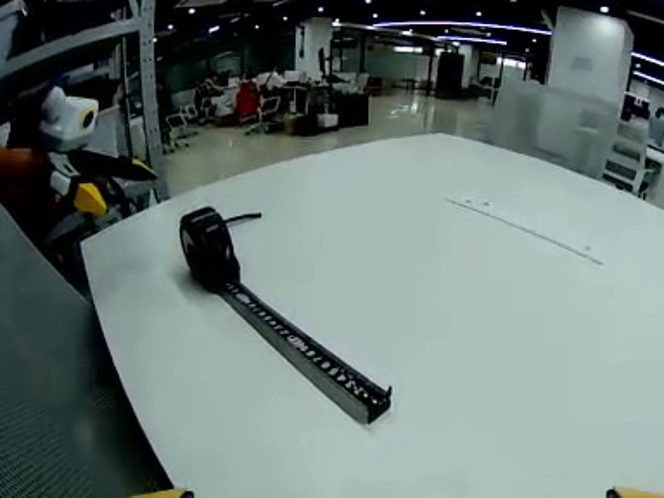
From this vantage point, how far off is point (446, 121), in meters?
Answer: 4.893
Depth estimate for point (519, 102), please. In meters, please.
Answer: 1.147
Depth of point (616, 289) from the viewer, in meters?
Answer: 0.391
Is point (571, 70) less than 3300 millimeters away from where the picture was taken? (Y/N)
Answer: N
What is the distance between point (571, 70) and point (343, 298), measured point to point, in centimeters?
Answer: 683.3
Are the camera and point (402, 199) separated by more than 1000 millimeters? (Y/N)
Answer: N
